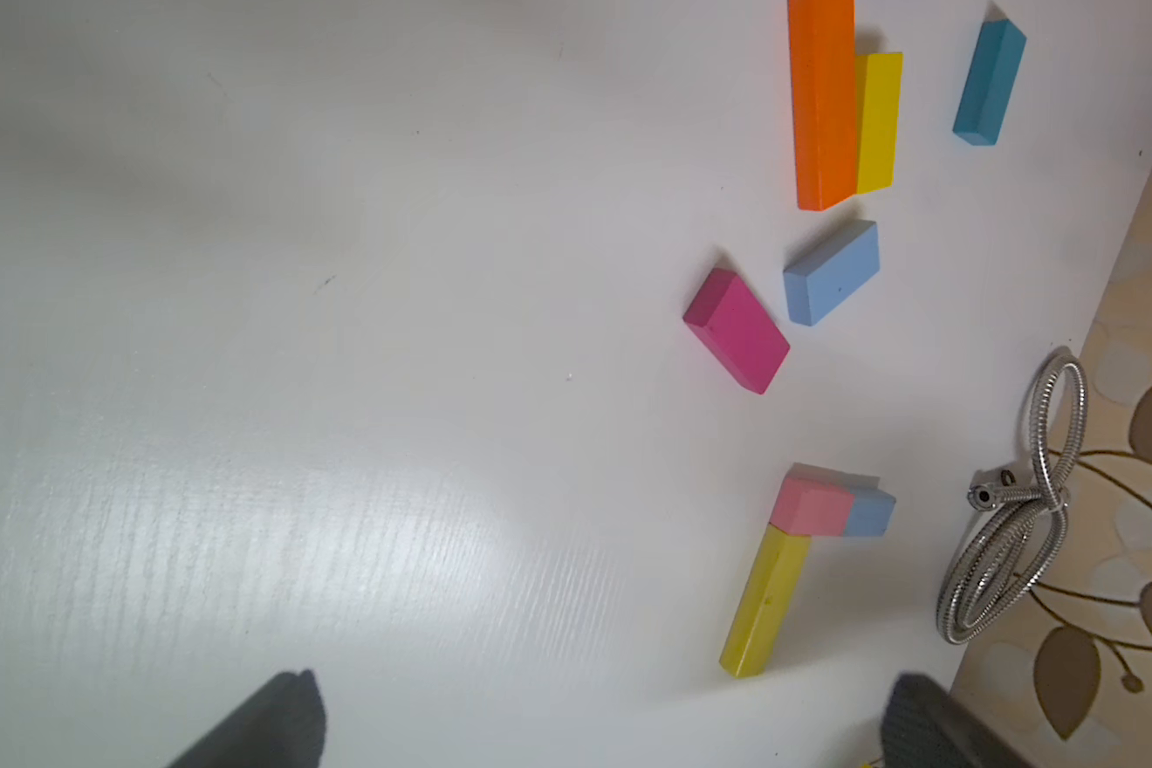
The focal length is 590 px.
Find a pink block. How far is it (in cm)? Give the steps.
Position in the image: (730, 322)
Edge pixels: (713, 353), (763, 308)
Size in the image = √((763 − 713)² + (353 − 308)²) = 67 px
True size ≈ 3.3 cm
Distance = focal length × true size ÷ size in the image = 590 × 3.3 ÷ 67 = 29.1 cm
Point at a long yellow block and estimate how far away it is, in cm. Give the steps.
Position in the image: (783, 552)
Edge pixels: (738, 676), (788, 535)
Size in the image = √((788 − 738)² + (676 − 535)²) = 150 px
True size ≈ 8.6 cm
Distance = focal length × true size ÷ size in the image = 590 × 8.6 ÷ 150 = 33.8 cm
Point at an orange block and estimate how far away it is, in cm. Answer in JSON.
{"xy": [824, 6], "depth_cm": 24.9}
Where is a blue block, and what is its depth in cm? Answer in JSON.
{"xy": [835, 268], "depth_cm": 30.0}
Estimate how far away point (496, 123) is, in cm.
19.4
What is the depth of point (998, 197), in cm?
41.2
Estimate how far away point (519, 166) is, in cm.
20.3
